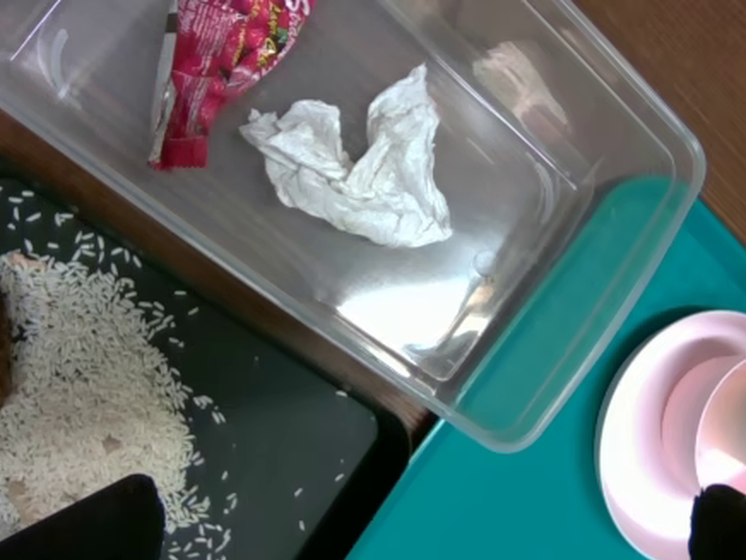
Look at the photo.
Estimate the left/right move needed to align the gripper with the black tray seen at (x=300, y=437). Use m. 0.077m left.
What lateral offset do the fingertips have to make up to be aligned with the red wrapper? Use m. 0.100m left.
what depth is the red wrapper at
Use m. About 0.278m.
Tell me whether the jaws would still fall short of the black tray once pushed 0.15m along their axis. Yes.
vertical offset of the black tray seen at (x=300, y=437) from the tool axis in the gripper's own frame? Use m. 0.140m down.
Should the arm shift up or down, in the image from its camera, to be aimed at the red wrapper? Up.
